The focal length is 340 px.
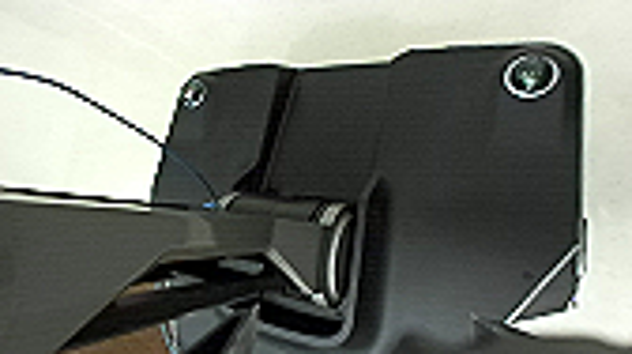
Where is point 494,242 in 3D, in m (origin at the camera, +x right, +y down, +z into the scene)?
(0.201, 0.075, 0.381)

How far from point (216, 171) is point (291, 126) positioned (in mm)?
147

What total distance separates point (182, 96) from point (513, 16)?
675mm

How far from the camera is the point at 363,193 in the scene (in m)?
0.433

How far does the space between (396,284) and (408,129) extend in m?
0.194

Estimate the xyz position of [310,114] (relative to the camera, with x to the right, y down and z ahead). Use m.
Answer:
(-0.008, -0.103, 0.567)

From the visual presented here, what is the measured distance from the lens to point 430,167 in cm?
42.1

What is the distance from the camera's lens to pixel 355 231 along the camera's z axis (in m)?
0.399

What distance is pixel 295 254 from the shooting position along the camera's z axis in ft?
1.122

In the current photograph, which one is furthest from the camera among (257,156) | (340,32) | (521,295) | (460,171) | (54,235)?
(340,32)

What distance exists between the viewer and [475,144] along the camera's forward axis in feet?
1.348

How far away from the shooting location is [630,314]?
20.94 inches

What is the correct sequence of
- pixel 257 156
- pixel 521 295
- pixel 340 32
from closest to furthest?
1. pixel 521 295
2. pixel 257 156
3. pixel 340 32

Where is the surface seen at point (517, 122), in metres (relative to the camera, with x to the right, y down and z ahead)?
(0.237, -0.063, 0.399)

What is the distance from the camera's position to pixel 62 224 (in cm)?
16.5

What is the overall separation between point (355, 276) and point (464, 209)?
151 mm

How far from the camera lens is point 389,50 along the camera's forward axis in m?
0.788

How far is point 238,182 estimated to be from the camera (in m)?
0.538

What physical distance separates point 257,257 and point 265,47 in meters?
0.742

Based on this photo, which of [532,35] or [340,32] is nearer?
[532,35]

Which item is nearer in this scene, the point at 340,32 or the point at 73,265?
the point at 73,265

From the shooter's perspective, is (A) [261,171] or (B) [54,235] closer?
(B) [54,235]

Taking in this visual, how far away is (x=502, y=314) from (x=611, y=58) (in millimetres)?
535
